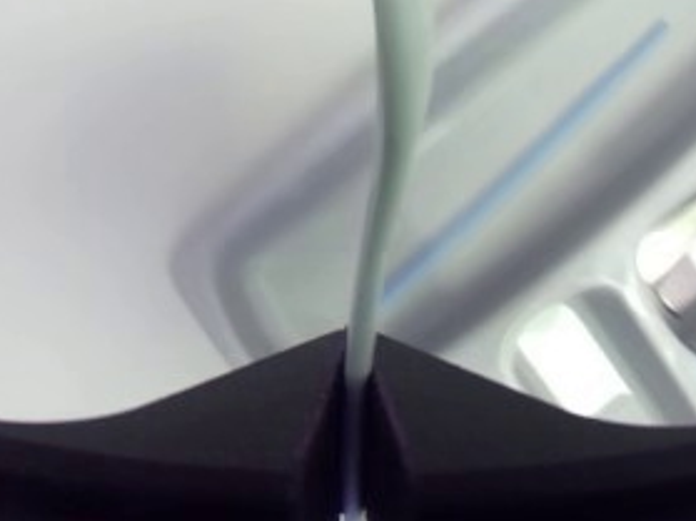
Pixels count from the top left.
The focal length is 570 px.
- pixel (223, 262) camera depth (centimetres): 20
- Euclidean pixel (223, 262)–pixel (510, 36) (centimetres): 13
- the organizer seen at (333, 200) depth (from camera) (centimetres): 22
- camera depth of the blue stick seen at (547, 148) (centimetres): 21
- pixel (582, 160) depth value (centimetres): 21
